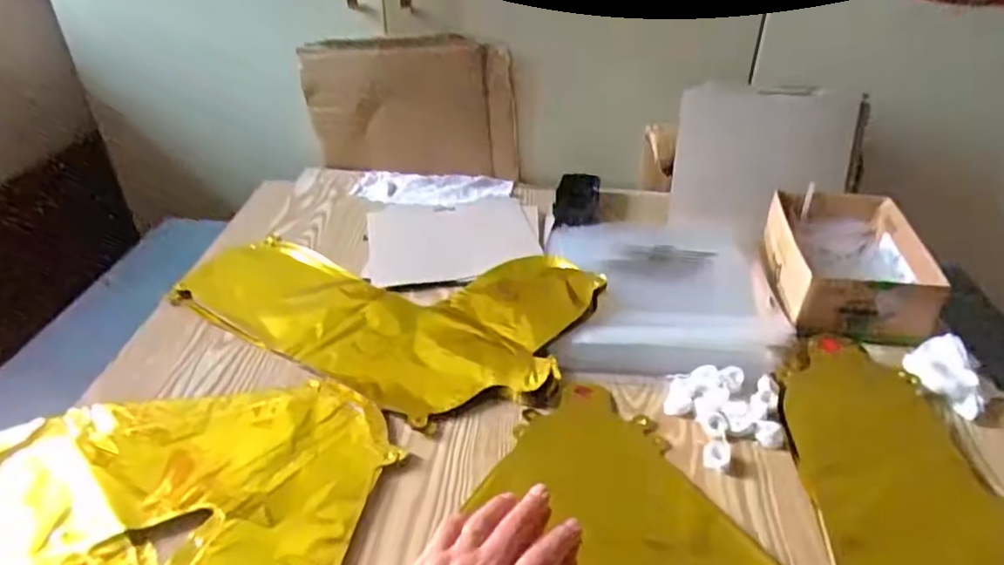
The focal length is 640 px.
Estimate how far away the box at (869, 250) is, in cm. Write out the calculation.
Endpoints: (765, 271), (943, 273)
True span ≈ 19.2 cm
Span in the image = √((943 - 765)² + (273 - 271)²) = 178 px
Depth = focal length · true span / span in the image = 640 · 19.2 / 178 = 69.0 cm
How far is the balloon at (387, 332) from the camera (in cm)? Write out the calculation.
Endpoints: (172, 291), (586, 316)
True span ≈ 42.1 cm
Span in the image = √((586 - 172)² + (316 - 291)²) = 415 px
Depth = focal length · true span / span in the image = 640 · 42.1 / 415 = 64.9 cm
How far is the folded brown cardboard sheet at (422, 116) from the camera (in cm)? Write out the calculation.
Endpoints: (307, 106), (516, 106)
True span ≈ 28.9 cm
Span in the image = 516 - 307 = 209 px
Depth = focal length · true span / span in the image = 640 · 28.9 / 209 = 88.5 cm
